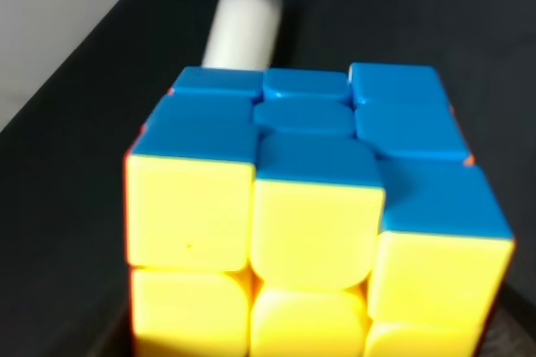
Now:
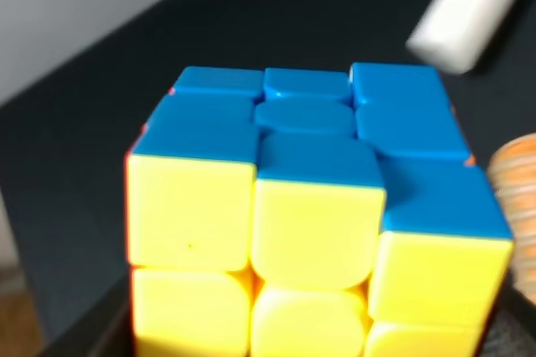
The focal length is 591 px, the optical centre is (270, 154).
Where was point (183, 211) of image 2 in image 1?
moved
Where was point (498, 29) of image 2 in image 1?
hidden
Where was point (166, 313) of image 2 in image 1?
moved
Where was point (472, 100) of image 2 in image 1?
hidden
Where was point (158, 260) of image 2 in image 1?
moved
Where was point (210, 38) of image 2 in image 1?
[6, 214]
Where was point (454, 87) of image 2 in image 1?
hidden
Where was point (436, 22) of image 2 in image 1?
hidden
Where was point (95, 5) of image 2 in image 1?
out of view
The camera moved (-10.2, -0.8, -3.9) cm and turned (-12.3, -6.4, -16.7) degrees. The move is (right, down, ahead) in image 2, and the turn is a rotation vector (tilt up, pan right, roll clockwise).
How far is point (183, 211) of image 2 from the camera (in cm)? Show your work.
Match in image 1: it moved, so can't triangulate
Estimated depth ≈ 8.0 cm
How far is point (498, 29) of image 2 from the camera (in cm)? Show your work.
Match in image 1: hidden, so can't triangulate
Estimated depth ≈ 48.0 cm
